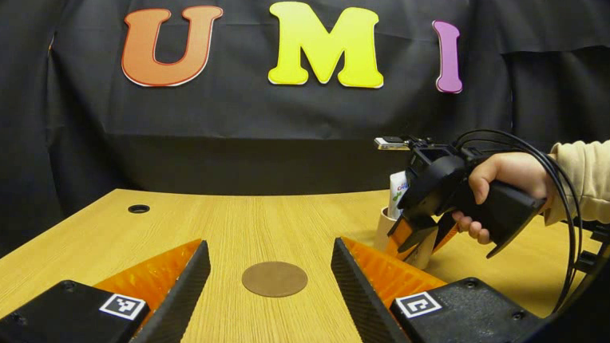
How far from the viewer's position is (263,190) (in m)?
0.682

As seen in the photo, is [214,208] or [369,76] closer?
[214,208]

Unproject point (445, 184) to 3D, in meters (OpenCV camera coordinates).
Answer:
(0.142, 0.019, 0.229)

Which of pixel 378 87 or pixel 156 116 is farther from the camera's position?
pixel 378 87

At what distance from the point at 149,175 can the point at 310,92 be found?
51.2 centimetres

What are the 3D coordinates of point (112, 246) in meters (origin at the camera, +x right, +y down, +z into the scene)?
(-0.304, 0.154, 0.316)

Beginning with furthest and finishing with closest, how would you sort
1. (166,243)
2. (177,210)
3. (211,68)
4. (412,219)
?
(211,68) → (177,210) → (166,243) → (412,219)

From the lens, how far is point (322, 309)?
271 mm

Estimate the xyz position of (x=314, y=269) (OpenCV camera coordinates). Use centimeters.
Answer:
(1.9, 16.8, 36.2)

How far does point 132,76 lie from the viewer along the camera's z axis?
51.3 centimetres

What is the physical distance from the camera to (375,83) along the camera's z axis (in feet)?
2.340

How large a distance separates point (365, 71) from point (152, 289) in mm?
770

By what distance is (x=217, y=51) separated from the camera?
578 millimetres

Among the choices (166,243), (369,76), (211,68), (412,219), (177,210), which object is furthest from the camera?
(369,76)

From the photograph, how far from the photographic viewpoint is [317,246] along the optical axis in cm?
43.4

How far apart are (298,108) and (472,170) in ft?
1.676

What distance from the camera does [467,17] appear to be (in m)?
0.734

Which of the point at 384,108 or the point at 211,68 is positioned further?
the point at 384,108

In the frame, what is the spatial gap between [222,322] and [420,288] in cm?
23.1

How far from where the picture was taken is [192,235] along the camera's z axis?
41.6 centimetres

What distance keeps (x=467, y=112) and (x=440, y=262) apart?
2.354 ft

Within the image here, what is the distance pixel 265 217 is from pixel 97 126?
515 millimetres

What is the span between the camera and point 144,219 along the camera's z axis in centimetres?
44.0
